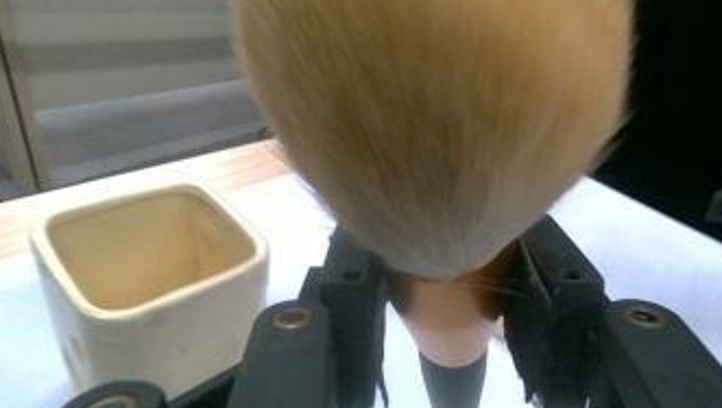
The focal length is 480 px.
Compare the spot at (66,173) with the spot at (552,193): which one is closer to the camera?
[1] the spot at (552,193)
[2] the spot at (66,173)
[1]
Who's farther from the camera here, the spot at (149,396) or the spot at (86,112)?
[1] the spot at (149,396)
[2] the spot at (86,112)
[2]
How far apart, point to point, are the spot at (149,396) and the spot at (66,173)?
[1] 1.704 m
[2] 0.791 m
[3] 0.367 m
[1]
